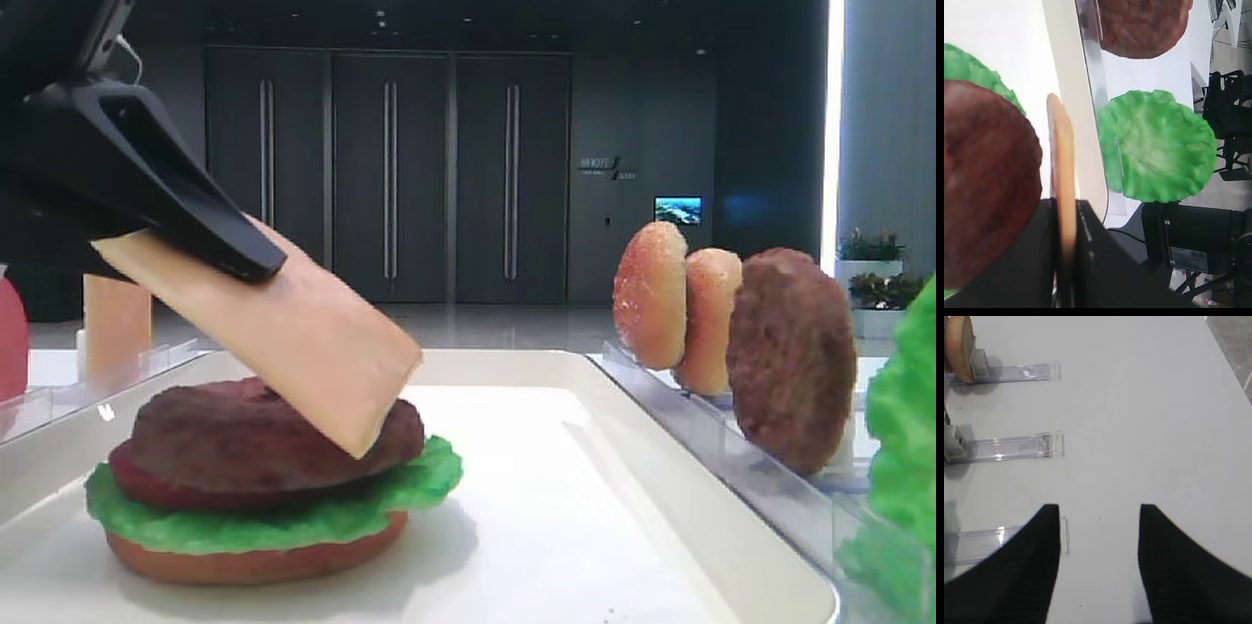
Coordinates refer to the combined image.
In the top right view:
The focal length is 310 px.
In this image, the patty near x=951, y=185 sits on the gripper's left.
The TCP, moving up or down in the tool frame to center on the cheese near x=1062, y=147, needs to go 0.034 m up.
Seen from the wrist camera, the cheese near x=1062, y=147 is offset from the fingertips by 0.001 m to the left.
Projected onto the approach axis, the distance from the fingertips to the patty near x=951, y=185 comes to 0.008 m.
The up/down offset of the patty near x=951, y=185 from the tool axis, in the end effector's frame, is 0.007 m up.
